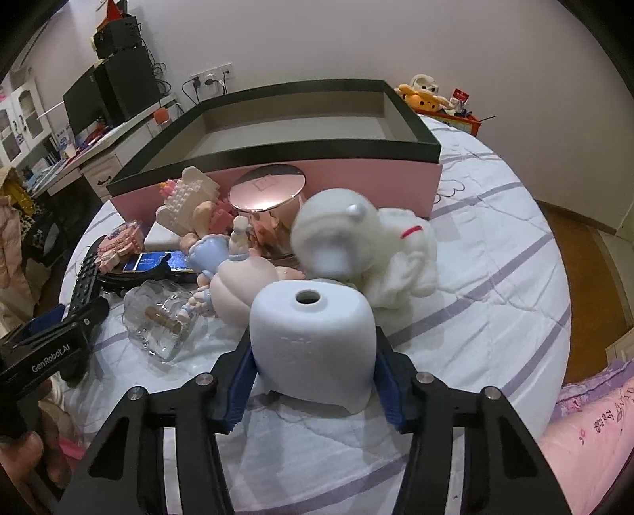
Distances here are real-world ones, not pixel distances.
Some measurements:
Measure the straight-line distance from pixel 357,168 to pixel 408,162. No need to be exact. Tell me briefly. Estimated: 3 cm.
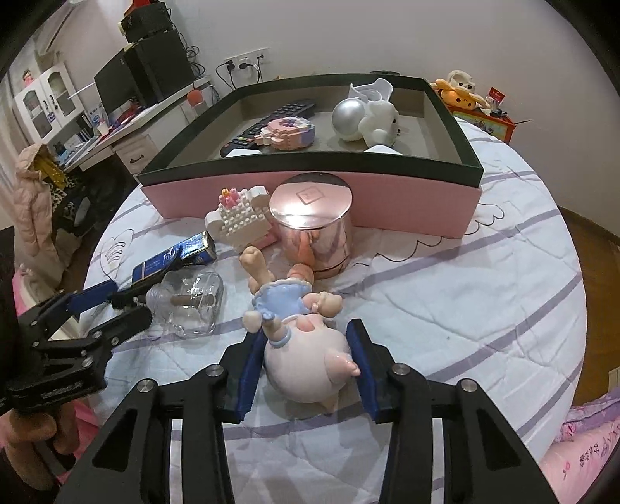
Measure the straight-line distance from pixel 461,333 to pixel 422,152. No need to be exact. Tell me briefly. Estimated: 18 cm.
